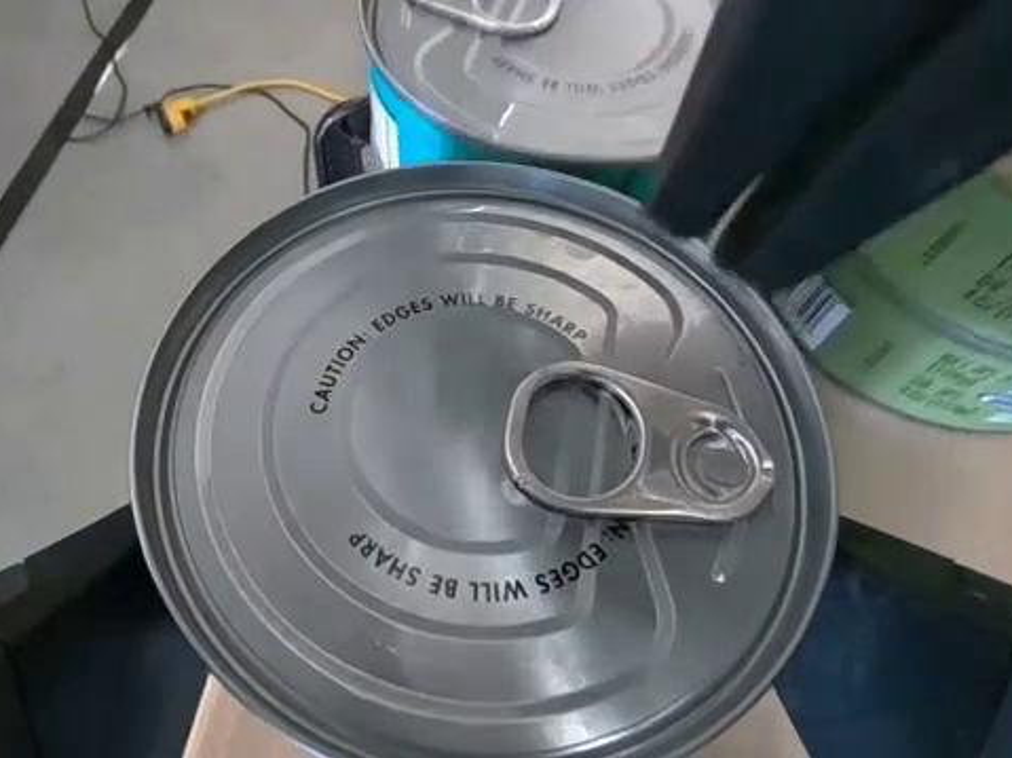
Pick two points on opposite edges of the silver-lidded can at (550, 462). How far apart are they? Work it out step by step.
Real size: about 8.3 cm
Edges: (132, 462), (829, 462)
Size in the image = 829 - 132 = 697 px
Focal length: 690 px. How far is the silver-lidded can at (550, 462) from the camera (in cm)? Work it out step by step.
Depth = focal length * real size / size in the image = 690 * 8.3 / 697 = 8.2 cm
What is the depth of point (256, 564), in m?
0.074
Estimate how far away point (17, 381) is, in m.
1.340
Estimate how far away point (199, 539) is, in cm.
7.6
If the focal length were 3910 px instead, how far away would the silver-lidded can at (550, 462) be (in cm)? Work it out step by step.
Depth = focal length * real size / size in the image = 3910 * 8.3 / 697 = 46.6 cm
